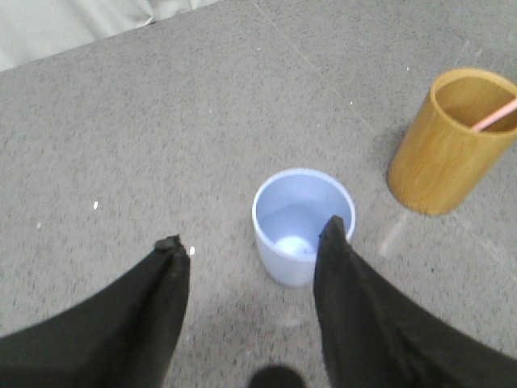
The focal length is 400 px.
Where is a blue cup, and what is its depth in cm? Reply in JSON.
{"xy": [303, 222], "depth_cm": 38.0}
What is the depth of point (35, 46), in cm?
54.0
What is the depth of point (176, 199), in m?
0.431
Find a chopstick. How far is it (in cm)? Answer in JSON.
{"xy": [495, 117], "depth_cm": 34.3}
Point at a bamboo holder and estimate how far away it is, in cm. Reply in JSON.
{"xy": [449, 141], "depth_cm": 33.0}
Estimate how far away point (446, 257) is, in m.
0.394
